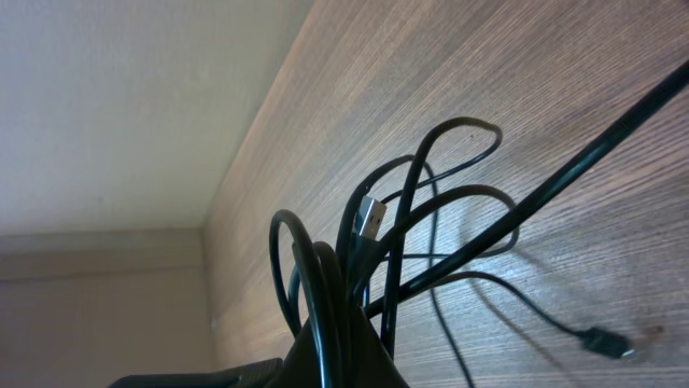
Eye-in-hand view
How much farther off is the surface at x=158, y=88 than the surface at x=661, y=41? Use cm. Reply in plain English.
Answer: Around 37.5 centimetres deeper.
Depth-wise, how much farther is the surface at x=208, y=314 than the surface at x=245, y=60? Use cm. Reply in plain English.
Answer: Just about 38.6 centimetres.
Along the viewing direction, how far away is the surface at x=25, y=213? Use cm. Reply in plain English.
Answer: I'd estimate 74.1 centimetres.
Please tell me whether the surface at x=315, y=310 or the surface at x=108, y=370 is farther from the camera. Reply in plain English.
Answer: My answer is the surface at x=108, y=370.
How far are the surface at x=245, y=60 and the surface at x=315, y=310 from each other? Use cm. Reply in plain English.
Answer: Roughly 53.7 centimetres.
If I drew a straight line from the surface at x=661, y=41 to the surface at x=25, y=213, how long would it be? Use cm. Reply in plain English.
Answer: Close to 101.8 centimetres.
